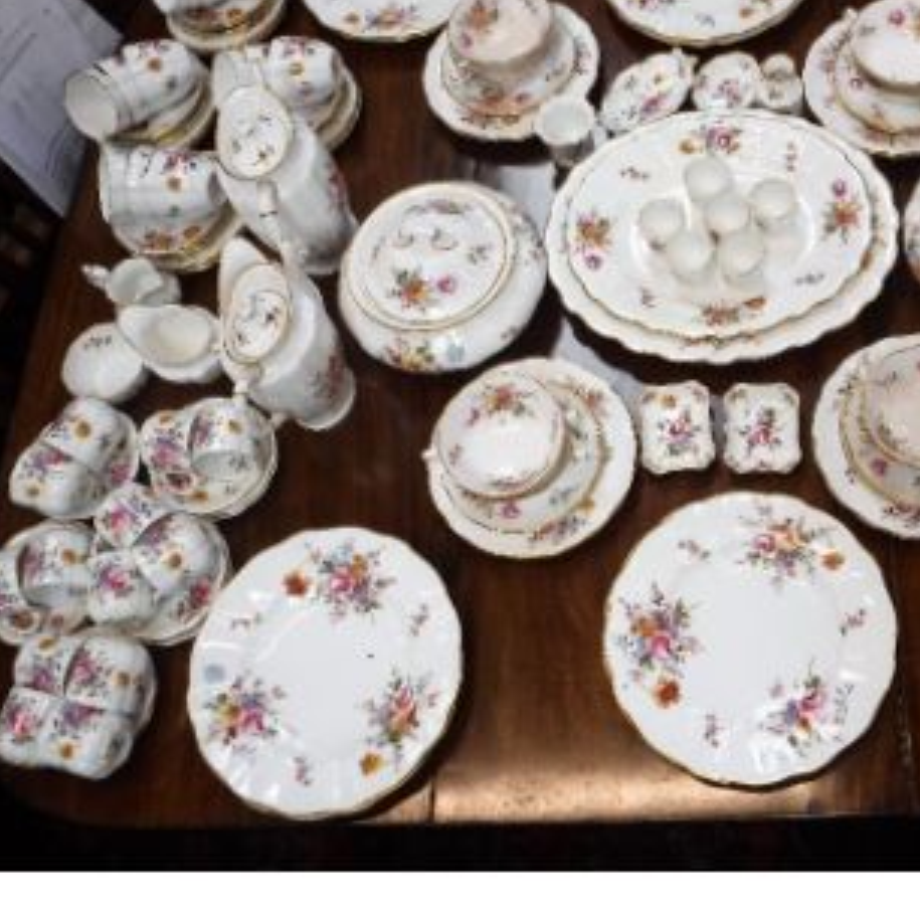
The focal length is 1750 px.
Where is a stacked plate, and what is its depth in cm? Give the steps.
Location: (737, 300)
Edges: (547, 248), (897, 221)
Apparent size = √((897 - 547)² + (248 - 221)²) = 351 px
Real size ≈ 36.2 cm
Depth = focal length × real size / apparent size = 1750 × 36.2 / 351 = 180.5 cm
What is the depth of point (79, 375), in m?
1.848
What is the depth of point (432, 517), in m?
1.756
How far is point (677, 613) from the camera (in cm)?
167.5
